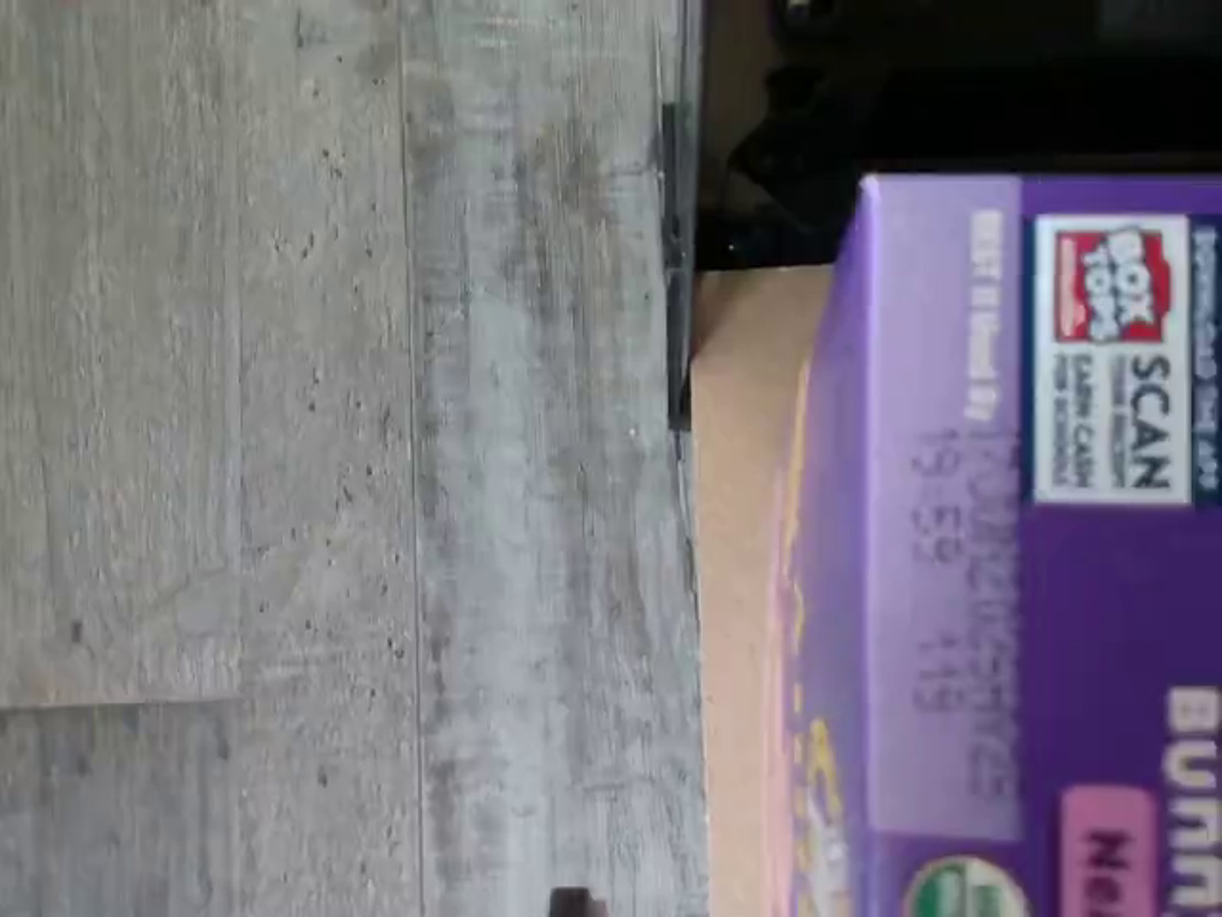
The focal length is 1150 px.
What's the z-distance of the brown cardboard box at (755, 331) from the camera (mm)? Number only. 304
